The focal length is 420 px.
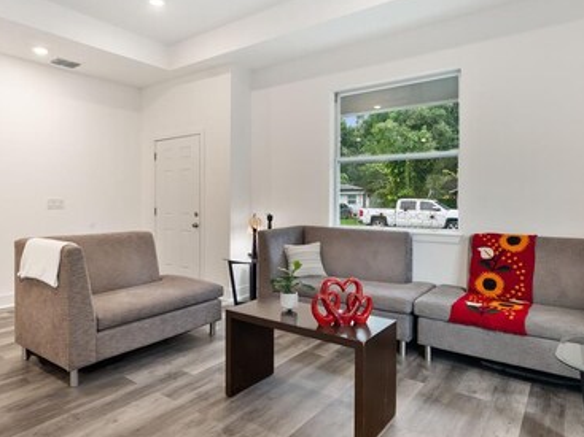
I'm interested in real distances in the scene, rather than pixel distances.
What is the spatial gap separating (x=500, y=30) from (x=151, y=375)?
3871mm

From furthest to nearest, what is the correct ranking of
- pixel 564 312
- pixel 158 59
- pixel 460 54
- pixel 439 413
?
pixel 158 59 > pixel 460 54 > pixel 564 312 > pixel 439 413

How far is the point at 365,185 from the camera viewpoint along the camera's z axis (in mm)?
4538

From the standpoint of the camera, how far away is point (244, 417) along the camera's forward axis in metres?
2.36

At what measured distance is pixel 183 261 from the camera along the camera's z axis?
210 inches

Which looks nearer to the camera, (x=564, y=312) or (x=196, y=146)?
(x=564, y=312)

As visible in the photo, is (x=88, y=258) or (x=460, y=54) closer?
(x=88, y=258)

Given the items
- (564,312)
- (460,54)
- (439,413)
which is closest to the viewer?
(439,413)

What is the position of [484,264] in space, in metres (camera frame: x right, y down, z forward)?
(1.52, 0.36, 3.64)

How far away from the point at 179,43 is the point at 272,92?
1.26 metres

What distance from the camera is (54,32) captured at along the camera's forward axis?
3.63m

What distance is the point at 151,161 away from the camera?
18.3ft

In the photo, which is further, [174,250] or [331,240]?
[174,250]

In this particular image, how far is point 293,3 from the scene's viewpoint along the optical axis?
3877 millimetres

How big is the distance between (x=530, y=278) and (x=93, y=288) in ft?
11.0

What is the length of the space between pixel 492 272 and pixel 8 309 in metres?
4.70

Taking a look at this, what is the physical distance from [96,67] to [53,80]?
55cm

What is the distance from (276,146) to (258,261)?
5.18 ft

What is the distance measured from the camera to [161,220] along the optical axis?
5566mm

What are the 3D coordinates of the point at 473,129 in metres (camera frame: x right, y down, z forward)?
(1.54, -0.78, 3.87)

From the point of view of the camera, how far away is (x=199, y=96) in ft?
16.5

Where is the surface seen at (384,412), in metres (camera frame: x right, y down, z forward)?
(0.47, 1.03, 2.37)

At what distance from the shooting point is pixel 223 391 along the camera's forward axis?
2.63 metres
